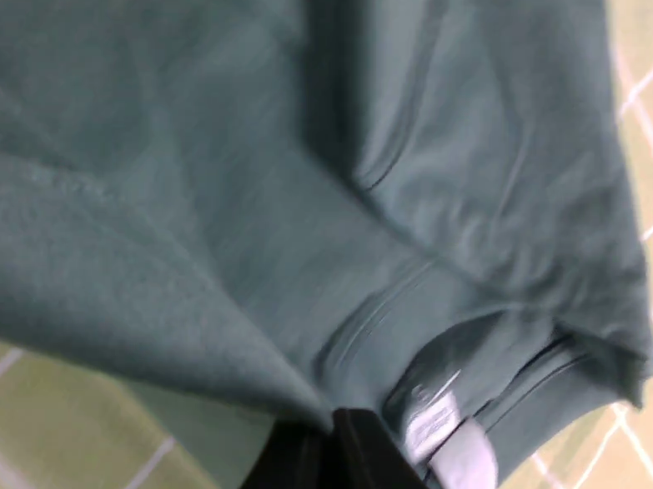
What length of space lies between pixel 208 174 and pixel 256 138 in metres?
0.018

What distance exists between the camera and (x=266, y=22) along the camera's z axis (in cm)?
21.1

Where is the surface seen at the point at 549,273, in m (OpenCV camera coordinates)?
(0.078, 0.010, 0.267)

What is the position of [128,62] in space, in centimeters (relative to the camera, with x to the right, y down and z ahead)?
(-5.0, -4.6, 19.0)

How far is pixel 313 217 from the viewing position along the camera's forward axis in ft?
0.722

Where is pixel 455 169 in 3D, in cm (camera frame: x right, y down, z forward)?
(4.1, -2.4, 24.4)

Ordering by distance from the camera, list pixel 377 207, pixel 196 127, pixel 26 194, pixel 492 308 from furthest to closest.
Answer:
pixel 492 308
pixel 377 207
pixel 196 127
pixel 26 194

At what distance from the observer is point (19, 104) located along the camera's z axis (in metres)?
0.177

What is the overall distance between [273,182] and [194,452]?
79mm

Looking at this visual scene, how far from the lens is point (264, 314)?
21.3cm

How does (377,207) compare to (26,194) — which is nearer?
(26,194)

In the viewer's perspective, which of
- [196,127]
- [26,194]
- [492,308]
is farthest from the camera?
[492,308]

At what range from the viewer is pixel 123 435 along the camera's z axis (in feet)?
0.649

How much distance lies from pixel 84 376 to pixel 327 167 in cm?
8.9

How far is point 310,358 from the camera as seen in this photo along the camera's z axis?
221 mm

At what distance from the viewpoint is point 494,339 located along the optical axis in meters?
0.257

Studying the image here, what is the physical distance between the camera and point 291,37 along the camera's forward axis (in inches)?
8.50

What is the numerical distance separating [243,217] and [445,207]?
2.74 inches

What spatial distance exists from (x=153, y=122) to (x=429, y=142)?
8.8 cm

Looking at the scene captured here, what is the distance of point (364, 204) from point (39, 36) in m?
0.100

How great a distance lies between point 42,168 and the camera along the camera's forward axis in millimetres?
181

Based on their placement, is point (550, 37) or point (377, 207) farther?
point (550, 37)

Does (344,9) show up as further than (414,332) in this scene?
No
